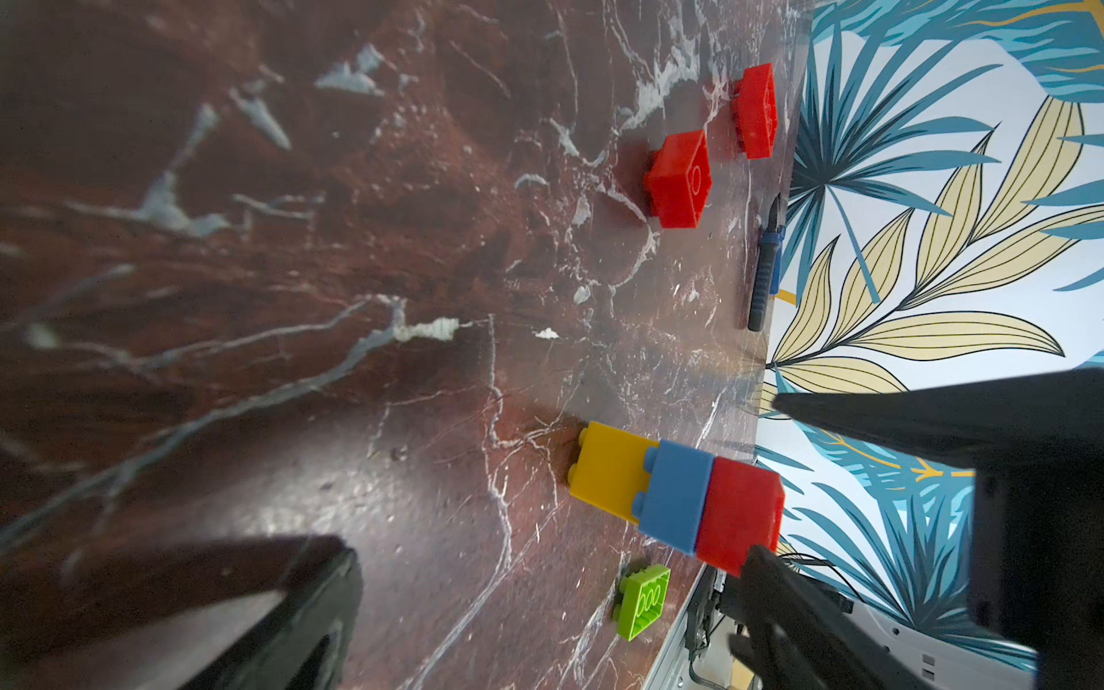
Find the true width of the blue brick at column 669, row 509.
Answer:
0.7 inches
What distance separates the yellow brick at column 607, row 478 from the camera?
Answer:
6.4 inches
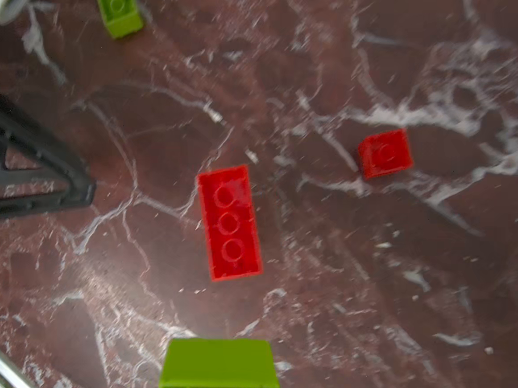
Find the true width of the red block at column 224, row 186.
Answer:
1.3 inches
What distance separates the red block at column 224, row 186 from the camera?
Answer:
7.4 inches
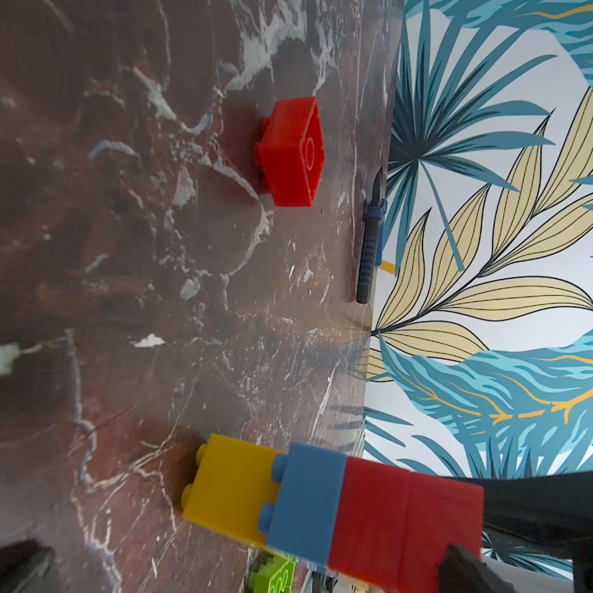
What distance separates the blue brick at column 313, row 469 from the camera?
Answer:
4.8 inches
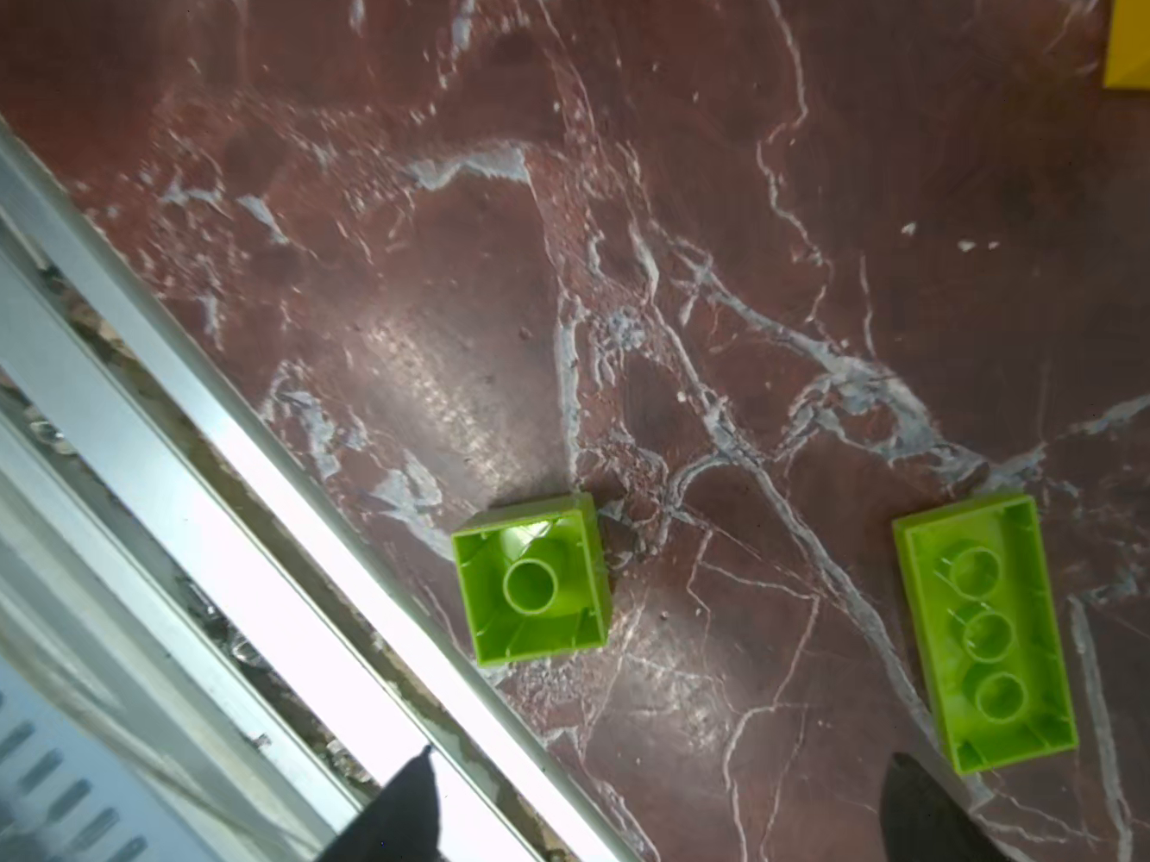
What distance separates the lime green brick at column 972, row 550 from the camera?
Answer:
5.7 inches
